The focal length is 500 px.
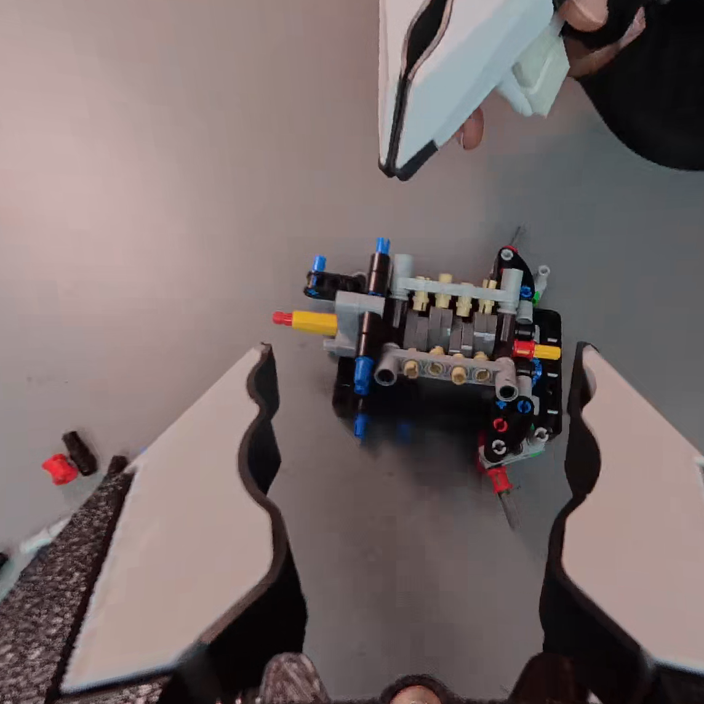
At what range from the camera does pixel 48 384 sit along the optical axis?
198mm

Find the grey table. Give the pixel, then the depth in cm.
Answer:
(98, 191), 23.7 cm

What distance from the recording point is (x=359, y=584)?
0.539 feet

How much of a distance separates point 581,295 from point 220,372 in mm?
159

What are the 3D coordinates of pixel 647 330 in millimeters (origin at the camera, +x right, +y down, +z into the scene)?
(136, -10, 209)

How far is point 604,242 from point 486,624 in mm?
183

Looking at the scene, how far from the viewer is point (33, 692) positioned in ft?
0.198

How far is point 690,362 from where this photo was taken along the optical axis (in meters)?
0.202

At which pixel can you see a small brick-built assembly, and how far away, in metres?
(443, 351), 0.173 metres

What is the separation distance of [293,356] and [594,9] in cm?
15.3

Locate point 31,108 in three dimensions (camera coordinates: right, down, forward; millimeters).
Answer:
(-136, -104, 257)

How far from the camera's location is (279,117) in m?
0.261

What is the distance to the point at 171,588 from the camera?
0.233 ft

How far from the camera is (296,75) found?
0.274m

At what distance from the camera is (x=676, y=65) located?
260 mm

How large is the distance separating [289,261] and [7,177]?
0.119 metres
